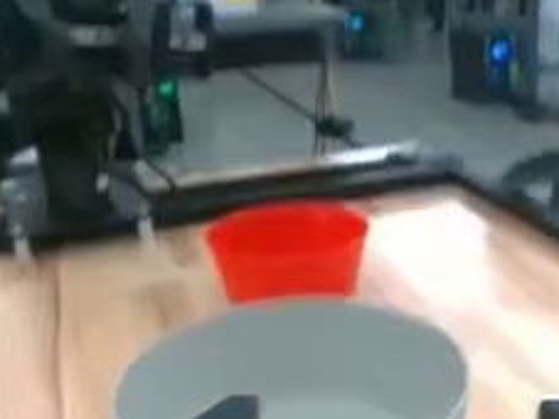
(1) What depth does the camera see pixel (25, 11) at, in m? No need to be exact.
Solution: 0.55
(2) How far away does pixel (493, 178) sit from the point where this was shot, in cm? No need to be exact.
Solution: 80
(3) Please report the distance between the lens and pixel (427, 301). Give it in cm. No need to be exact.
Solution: 57
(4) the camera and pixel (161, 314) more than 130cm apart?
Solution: No.
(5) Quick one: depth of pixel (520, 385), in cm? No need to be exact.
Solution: 45
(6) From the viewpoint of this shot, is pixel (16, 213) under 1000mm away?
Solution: Yes.
